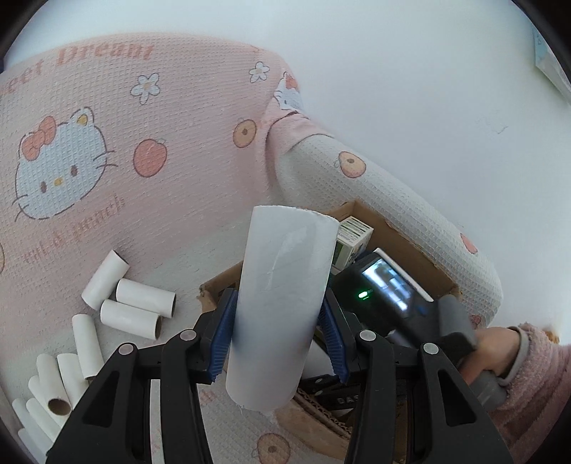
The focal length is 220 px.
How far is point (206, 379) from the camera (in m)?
0.065
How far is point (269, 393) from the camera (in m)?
0.097
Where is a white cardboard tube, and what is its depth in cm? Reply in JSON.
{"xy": [290, 245], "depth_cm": 9.4}
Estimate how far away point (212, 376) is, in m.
0.067
